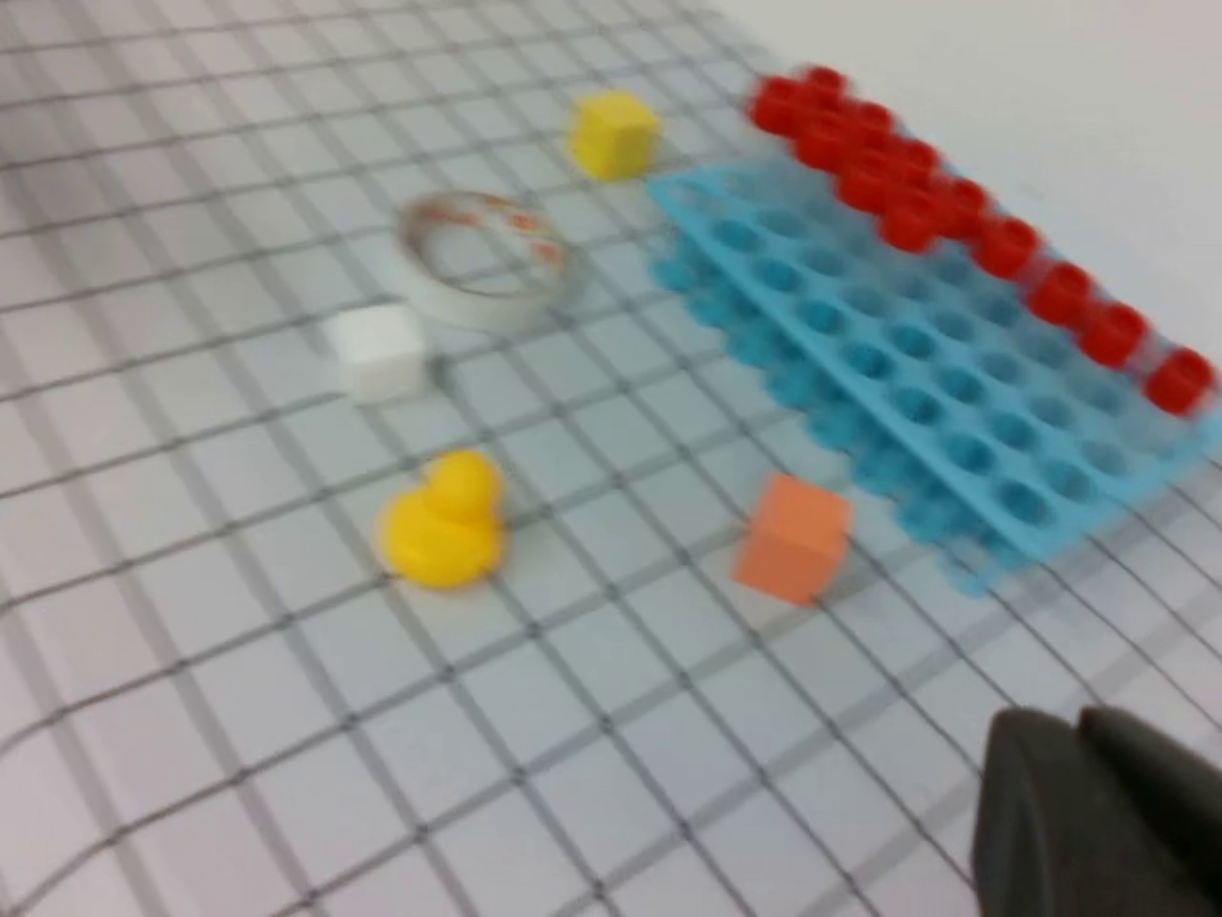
Q: Test: the orange cube at pixel column 791, row 554 width greater than 60 millimetres? Answer yes or no.
A: No.
Q: I need to know which of the orange cube at pixel column 791, row 554 and the tape roll at pixel column 443, row 300 is farther from the camera.
A: The tape roll.
Q: How wide is the yellow cube at pixel column 613, row 134, so I know how far to open the claw? No need to be exact. Write numbers in words.
A: Forty-seven millimetres.
Q: Q: distance between the yellow cube at pixel column 613, row 134 and the yellow duck at pixel column 443, row 535? No need to be exact. Write numbers in words.
A: Three hundred ten millimetres.
Q: What does the yellow duck at pixel column 443, row 535 measure across? No need to be exact. Write numbers in words.
A: Forty-seven millimetres.
